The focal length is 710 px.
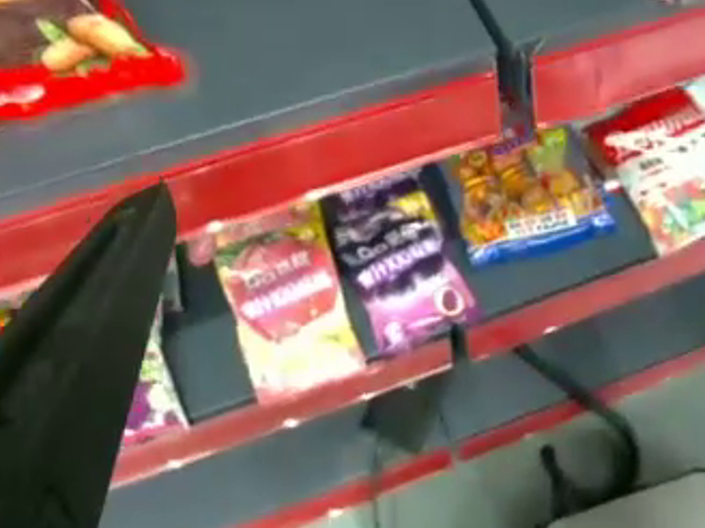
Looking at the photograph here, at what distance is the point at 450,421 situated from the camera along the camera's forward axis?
42.37 inches

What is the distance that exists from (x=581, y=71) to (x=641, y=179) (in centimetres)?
43.6

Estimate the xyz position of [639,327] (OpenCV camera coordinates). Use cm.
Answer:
(46.7, 10.5, 111.6)

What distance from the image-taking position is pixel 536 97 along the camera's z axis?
36.1 centimetres

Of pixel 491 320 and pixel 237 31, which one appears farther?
pixel 491 320

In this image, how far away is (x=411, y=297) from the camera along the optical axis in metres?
0.72

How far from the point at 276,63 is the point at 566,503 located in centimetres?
95.3

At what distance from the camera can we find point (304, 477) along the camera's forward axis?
1.03 metres

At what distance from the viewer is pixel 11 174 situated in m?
0.34

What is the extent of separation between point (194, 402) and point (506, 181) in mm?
392

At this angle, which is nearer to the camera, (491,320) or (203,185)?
(203,185)

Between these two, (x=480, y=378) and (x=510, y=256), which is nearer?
(x=510, y=256)

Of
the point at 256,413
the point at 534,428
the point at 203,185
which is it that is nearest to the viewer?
the point at 203,185

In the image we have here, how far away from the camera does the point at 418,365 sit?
726 mm

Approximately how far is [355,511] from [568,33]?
0.92m

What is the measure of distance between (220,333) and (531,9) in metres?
0.49

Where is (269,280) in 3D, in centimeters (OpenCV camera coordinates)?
(-8.1, 1.7, 71.8)

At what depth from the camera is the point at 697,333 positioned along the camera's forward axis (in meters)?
1.11

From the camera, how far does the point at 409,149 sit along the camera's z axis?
35.9 cm

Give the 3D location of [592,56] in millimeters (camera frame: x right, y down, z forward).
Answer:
(124, -106, 352)

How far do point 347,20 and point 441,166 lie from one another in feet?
1.32

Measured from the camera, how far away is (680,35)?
355 mm

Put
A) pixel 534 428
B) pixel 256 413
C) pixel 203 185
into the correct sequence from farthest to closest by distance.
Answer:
pixel 534 428
pixel 256 413
pixel 203 185
